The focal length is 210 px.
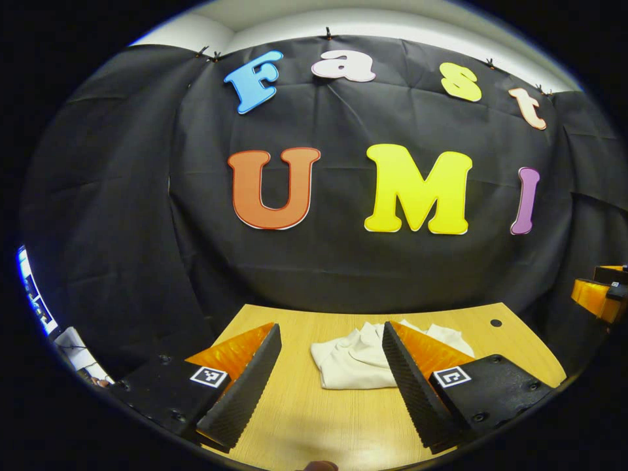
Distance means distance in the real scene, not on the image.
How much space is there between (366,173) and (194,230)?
0.506 metres

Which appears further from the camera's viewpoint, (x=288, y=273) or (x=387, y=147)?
(x=288, y=273)

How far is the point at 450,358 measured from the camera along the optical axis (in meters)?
0.079

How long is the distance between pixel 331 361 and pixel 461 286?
0.437 m

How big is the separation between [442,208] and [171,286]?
799 mm

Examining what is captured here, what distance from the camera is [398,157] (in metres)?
0.408

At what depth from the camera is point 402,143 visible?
0.393 meters

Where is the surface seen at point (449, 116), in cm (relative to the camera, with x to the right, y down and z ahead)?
(29.7, -31.5, 32.8)

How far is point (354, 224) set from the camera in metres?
0.488

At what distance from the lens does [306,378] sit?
380 millimetres

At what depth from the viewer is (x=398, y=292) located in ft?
1.725

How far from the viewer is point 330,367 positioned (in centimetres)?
38.9

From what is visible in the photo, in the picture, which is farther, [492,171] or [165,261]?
[165,261]

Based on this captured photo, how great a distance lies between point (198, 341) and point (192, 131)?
2.547 feet

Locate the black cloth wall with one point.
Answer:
[338, 261]

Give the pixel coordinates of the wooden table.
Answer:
(338, 418)

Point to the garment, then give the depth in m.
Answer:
(354, 359), 0.405 m

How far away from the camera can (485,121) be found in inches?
12.26

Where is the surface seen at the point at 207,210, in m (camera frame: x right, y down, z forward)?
(-0.294, -0.078, 0.517)
